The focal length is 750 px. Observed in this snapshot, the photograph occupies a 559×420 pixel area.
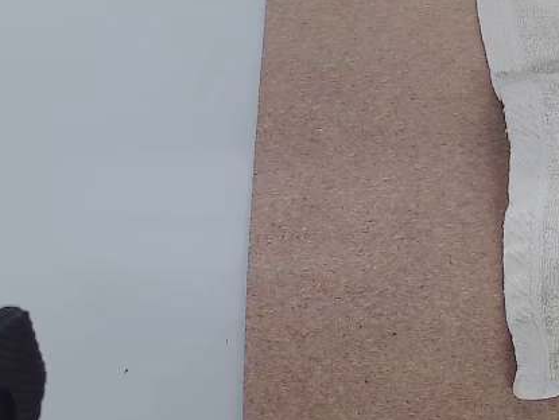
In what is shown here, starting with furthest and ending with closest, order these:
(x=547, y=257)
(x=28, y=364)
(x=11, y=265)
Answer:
(x=11, y=265) > (x=547, y=257) > (x=28, y=364)

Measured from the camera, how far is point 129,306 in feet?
1.033

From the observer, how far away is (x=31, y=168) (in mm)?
354

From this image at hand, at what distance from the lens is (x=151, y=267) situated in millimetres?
323

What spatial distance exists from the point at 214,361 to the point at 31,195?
12.6 cm

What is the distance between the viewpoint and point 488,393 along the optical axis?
0.919ft

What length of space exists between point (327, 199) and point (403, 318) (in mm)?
64

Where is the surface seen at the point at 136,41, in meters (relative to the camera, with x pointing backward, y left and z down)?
(-0.385, 0.078, -0.090)

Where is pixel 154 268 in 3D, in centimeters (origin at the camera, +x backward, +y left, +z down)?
(-32.2, 5.5, 2.6)

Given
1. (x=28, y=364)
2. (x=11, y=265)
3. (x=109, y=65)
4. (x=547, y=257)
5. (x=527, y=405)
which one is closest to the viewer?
(x=28, y=364)

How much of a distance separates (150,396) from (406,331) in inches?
4.30

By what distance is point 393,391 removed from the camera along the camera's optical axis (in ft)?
0.937

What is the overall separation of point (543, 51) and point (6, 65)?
0.965 feet

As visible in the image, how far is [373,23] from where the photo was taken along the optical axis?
0.374 meters

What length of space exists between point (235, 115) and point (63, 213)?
0.096 m

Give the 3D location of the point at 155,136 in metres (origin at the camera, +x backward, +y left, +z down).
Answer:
(-0.354, 0.060, -0.035)

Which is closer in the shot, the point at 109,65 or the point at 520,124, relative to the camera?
the point at 520,124

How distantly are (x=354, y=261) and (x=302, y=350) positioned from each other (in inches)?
1.77

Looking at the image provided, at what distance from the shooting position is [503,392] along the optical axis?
0.280m

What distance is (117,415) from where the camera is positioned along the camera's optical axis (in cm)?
29.2

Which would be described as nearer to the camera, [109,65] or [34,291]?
[34,291]

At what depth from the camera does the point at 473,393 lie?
0.922ft

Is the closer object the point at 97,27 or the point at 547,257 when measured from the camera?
the point at 547,257
